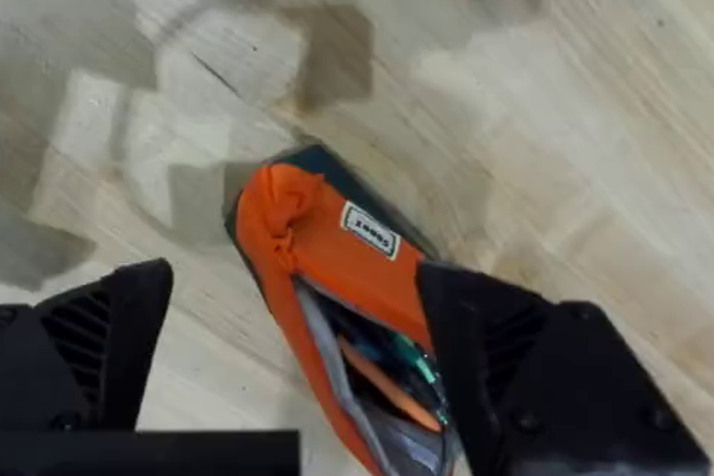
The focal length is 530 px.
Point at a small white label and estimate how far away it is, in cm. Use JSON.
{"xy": [358, 222], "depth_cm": 27.9}
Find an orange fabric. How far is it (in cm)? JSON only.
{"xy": [292, 238], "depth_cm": 24.8}
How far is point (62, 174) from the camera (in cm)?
31.2
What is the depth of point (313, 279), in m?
0.243
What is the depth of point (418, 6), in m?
0.287
